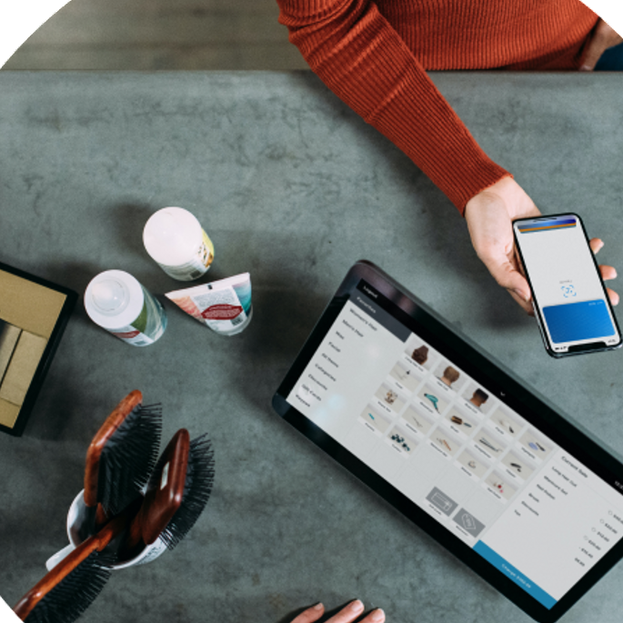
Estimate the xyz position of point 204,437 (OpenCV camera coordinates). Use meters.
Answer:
(-0.16, 0.19, 0.85)

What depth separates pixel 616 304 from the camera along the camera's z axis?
2.77 feet

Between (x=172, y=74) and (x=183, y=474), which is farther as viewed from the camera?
(x=172, y=74)

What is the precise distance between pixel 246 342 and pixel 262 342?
0.03 metres

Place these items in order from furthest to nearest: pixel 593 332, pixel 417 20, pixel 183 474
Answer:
pixel 417 20 → pixel 593 332 → pixel 183 474

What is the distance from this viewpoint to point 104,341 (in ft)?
2.89

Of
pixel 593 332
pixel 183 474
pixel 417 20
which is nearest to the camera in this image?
pixel 183 474

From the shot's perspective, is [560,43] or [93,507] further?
[560,43]

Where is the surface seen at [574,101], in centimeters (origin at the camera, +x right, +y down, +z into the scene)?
(42, -34, 92)

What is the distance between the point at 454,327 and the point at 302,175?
0.37m

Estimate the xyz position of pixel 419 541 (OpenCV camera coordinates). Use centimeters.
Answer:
(16, 34, 83)

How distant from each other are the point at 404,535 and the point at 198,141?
27.2 inches

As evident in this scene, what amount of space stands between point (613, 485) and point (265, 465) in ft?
1.54

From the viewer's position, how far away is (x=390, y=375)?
735 millimetres

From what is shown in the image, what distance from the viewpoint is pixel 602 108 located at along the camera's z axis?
915mm

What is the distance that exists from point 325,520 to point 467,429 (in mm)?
267

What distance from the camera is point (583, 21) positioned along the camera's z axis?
102 centimetres

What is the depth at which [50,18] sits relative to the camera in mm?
1624

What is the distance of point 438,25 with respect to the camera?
0.94m

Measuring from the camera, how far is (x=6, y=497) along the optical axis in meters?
0.86

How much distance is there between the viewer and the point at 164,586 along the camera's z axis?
83 cm

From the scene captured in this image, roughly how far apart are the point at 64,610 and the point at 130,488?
17cm

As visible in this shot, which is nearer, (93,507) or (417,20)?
(93,507)
